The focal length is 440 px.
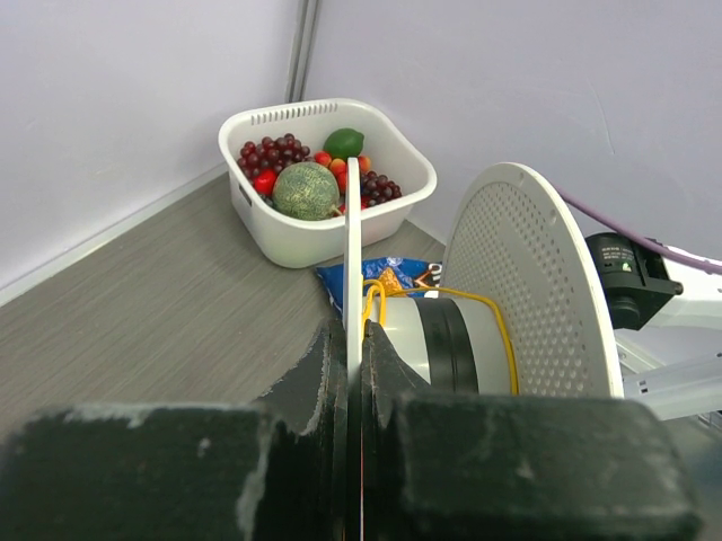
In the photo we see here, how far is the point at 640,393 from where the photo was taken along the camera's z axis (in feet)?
1.755

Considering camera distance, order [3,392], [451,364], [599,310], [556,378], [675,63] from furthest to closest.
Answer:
[675,63] → [3,392] → [451,364] → [556,378] → [599,310]

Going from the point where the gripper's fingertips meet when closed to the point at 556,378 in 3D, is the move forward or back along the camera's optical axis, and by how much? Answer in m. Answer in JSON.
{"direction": "back", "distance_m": 0.018}

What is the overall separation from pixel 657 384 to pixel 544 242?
50.9cm

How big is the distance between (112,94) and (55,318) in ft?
1.062

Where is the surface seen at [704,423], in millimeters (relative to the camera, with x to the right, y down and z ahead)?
(627, 276, 802)

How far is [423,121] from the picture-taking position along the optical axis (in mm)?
845

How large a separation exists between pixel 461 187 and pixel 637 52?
0.357 metres

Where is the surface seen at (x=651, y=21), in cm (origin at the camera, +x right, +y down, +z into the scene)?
(38.3, -33.2, 57.9)

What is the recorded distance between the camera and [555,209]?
0.132 metres

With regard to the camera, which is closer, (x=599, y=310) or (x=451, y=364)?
(x=599, y=310)

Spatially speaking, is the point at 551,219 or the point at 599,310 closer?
the point at 599,310

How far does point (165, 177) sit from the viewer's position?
0.796 meters

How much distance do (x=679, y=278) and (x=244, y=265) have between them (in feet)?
1.991

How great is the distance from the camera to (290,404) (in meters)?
0.077

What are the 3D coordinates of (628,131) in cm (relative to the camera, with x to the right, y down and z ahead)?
(40.6, -21.5, 66.7)

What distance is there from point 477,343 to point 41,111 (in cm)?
61.8

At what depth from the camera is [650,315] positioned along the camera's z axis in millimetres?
383

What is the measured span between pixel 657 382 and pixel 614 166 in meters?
0.357

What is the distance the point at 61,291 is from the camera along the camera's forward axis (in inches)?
25.35

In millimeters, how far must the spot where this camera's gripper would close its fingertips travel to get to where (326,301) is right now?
610

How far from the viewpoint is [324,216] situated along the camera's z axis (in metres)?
0.768

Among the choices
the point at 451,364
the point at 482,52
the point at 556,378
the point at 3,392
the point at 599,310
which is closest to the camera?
the point at 599,310

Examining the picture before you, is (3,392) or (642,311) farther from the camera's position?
(3,392)

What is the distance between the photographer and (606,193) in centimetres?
73.7

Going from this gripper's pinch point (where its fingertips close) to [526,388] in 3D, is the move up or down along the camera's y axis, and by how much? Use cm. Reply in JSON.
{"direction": "down", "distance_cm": 2.1}

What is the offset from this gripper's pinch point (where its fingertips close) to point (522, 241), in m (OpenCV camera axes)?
(0.059, -0.029, 0.003)
